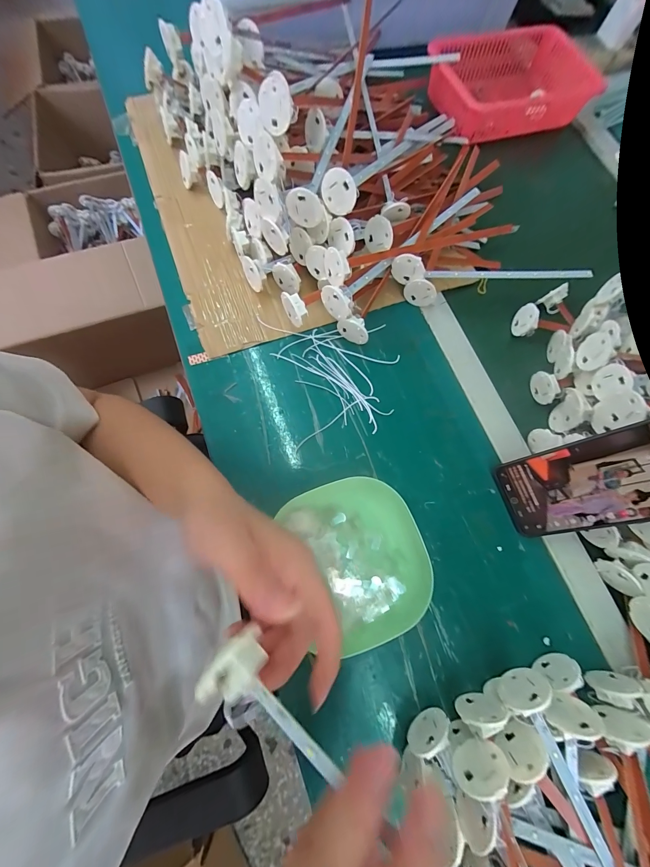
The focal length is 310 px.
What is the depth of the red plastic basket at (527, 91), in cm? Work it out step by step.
Endpoints: (429, 100), (604, 77)
True size ≈ 29.5 cm
Apparent size = sqrt((604 - 429)^2 + (100 - 77)^2) = 177 px
Distance from the camera = focal length * true size / apparent size = 310 * 29.5 / 177 = 51.7 cm
